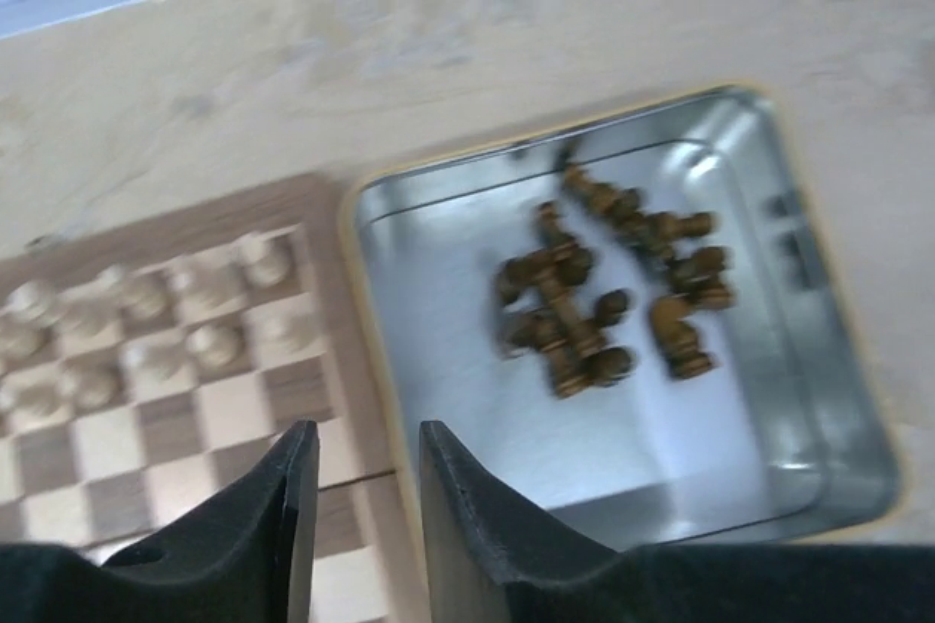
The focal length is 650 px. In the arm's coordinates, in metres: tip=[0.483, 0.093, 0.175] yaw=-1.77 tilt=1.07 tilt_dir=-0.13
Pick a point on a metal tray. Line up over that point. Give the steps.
Metal tray: at (741, 454)
Where the gripper would land: (414, 455)
Offset right in the image ≈ 0.148 m
Offset up in the image ≈ 0.000 m
Image right, in the arm's axes = (cos(yaw), sin(yaw)) = (cos(-1.77), sin(-1.77)) = (-0.198, -0.980)
Image up, in the arm's axes = (-sin(yaw), cos(yaw)) = (0.980, -0.198)
Move = offset right · image right + offset up · image up = 0.148 · (-0.198, -0.980) + 0.000 · (0.980, -0.198) = (-0.029, -0.145) m
Target = tip + move = (0.483, 0.093) + (-0.029, -0.145) = (0.454, -0.052) m
Length of the move = √((-0.029)² + (-0.145)²) = 0.148 m
Already lined up (within 0.02 m)? 0.148 ≥ 0.02, so no
